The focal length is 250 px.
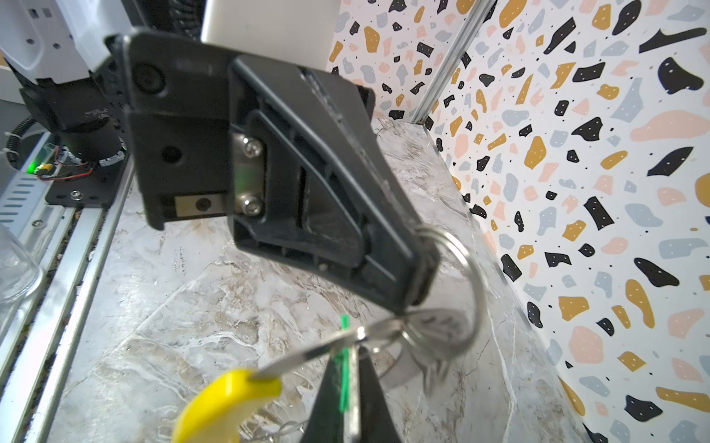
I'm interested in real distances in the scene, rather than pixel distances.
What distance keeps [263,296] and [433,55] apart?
755 millimetres

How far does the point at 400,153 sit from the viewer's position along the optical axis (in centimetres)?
70.0

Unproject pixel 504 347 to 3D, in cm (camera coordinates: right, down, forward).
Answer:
(29.0, 22.3, 46.2)

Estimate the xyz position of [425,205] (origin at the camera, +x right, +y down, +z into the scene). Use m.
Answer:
(0.188, -0.032, 0.611)

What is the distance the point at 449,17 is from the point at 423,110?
243 mm

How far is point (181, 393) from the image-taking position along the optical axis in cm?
28.7

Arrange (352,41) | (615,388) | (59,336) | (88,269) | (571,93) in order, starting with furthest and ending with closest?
(352,41) > (571,93) > (615,388) > (88,269) > (59,336)

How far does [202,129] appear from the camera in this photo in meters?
0.087

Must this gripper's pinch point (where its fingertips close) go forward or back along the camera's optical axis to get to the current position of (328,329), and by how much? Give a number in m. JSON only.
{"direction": "forward", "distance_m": 0.284}

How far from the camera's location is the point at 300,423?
12.03 inches

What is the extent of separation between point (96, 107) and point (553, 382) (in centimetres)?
83.2

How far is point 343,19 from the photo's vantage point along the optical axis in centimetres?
61.8

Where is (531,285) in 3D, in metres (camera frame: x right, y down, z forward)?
(0.395, 0.135, 0.537)

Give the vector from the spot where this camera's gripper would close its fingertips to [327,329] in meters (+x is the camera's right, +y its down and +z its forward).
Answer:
(-0.031, 0.106, 0.284)

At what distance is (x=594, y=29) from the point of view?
0.446 meters

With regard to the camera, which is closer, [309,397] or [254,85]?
[254,85]

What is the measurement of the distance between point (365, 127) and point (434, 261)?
0.141 ft

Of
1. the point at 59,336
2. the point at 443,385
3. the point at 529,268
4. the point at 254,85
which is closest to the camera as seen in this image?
the point at 254,85

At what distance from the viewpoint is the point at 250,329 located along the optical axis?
34.5cm

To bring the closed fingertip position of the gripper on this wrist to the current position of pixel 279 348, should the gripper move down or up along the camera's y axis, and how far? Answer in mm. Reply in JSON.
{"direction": "down", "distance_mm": 117}

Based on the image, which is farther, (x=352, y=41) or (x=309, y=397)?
(x=352, y=41)

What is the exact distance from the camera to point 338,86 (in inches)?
3.45

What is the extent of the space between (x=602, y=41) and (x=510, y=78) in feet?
0.537

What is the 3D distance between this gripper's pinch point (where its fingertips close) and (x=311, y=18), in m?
0.126

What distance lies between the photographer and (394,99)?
80.8 centimetres

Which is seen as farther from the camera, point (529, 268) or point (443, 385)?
point (529, 268)

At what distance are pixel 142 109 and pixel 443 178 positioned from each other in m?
0.716
